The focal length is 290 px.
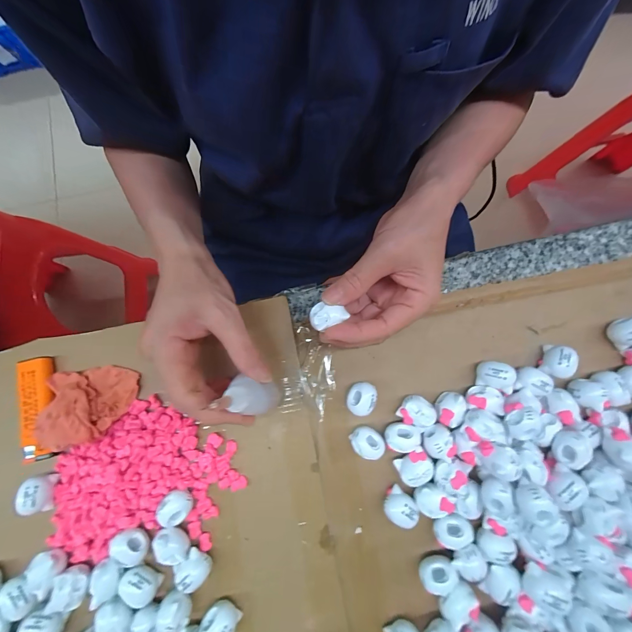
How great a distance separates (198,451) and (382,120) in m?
0.291

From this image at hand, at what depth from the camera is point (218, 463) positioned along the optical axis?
23.0 centimetres

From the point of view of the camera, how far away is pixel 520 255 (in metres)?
0.265

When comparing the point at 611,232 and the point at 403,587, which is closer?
the point at 403,587

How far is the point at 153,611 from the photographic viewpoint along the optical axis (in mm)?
204

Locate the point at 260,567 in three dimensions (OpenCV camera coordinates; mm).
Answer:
(-42, 191, 221)

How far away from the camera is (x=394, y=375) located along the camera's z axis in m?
0.240

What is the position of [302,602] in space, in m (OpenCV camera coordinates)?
(-0.010, 0.211, 0.215)

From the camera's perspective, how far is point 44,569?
0.206 metres

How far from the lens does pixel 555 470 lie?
0.672 feet

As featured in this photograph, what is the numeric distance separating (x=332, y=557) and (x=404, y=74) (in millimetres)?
342

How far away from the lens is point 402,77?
0.622 ft

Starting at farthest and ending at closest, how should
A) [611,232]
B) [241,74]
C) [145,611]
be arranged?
[611,232] → [145,611] → [241,74]

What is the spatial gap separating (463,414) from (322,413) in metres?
0.107

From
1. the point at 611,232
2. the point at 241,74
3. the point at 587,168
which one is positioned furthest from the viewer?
the point at 587,168

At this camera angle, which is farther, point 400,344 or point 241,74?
point 400,344

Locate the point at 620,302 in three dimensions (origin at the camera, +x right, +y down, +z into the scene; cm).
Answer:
(26.1, -1.1, 25.0)

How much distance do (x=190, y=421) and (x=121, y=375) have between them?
0.233 ft

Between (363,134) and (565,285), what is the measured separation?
21.6cm

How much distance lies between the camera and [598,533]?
0.188 metres

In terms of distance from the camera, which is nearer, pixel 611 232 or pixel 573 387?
pixel 573 387

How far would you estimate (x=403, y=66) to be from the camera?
0.184 meters
